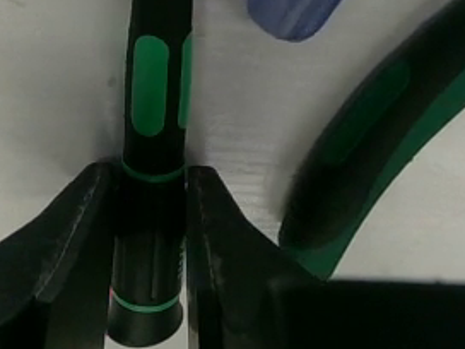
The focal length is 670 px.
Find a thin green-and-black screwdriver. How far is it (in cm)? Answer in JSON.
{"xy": [158, 65], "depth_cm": 12.4}
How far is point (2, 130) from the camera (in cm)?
13.8
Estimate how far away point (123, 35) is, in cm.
13.1
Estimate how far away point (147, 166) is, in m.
0.133
